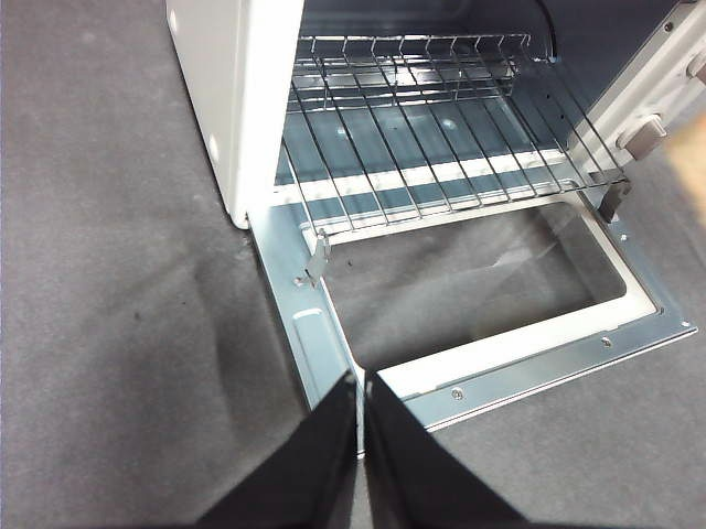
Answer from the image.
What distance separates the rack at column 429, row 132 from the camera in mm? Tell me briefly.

I'd say 454 mm.

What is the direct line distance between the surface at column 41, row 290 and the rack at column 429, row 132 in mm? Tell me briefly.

Straight line: 326 mm.

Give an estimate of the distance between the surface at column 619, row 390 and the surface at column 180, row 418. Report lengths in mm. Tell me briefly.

They're about 310 mm apart.

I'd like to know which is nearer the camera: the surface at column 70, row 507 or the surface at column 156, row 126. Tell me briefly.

The closer one is the surface at column 70, row 507.

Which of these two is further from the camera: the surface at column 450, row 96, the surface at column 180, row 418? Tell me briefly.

It would be the surface at column 450, row 96.

